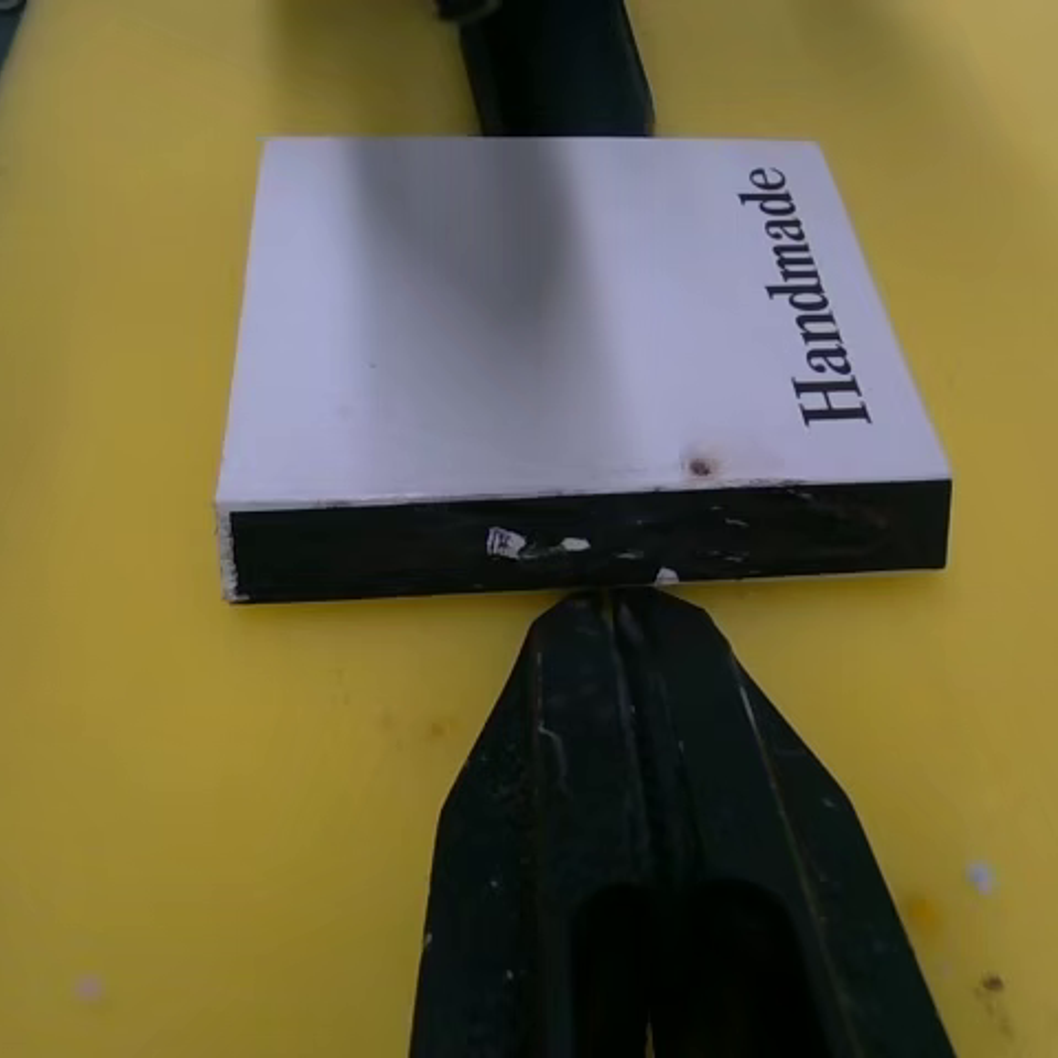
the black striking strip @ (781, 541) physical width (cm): 1.0
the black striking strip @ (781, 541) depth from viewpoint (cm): 10.0
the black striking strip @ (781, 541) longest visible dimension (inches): 3.3
